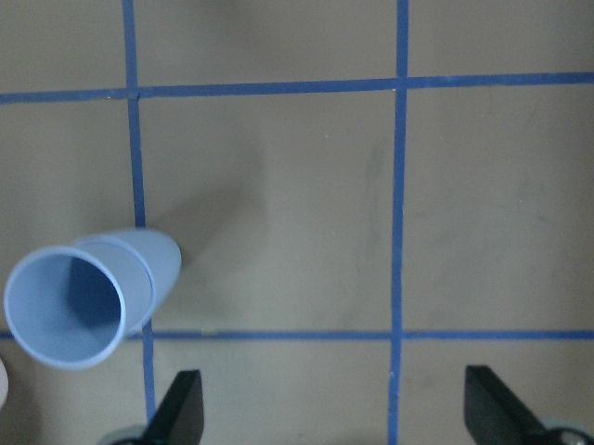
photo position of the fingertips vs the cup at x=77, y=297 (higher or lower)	Lower.
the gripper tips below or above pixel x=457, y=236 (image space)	Below.
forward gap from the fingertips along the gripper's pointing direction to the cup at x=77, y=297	17.6 centimetres.
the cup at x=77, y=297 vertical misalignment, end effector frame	2.1 centimetres down.
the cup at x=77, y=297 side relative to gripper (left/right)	Left.
